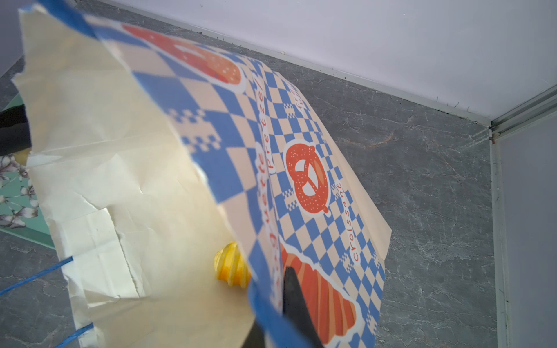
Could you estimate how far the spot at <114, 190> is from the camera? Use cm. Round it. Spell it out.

Twenty-two centimetres.

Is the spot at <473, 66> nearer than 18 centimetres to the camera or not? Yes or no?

No.

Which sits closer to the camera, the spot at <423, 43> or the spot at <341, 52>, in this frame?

The spot at <423, 43>.

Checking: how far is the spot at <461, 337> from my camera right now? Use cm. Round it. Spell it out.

Thirty-two centimetres.

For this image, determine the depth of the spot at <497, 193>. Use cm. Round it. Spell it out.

Forty-one centimetres.

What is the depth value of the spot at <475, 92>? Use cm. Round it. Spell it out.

Forty-five centimetres.

